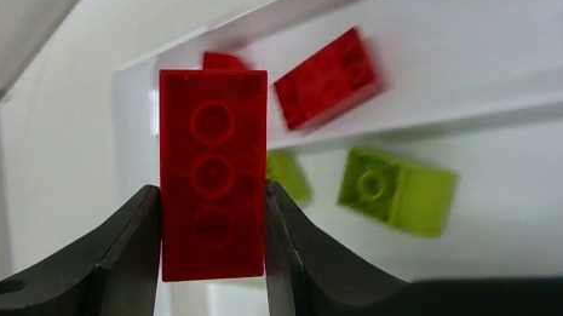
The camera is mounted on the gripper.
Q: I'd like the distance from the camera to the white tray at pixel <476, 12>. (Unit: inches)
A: 8.4 in.
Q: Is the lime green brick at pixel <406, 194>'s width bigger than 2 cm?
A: Yes.
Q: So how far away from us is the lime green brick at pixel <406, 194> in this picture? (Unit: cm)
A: 21.6 cm.
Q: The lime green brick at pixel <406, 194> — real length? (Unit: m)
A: 0.049 m.
